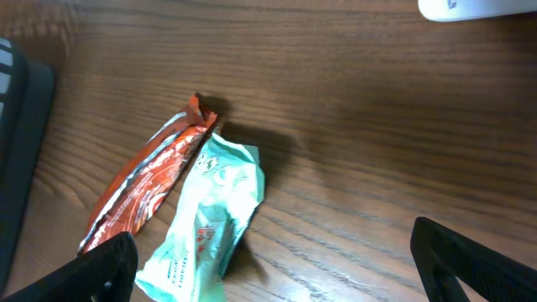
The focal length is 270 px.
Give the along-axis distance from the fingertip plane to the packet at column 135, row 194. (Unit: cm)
10.3

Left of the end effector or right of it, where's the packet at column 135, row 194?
left

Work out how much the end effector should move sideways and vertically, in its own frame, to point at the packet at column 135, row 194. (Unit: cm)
left 10.1 / down 4.6

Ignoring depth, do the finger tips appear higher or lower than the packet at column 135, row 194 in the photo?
lower

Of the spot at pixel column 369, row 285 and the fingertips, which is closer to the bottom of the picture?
the spot at pixel column 369, row 285

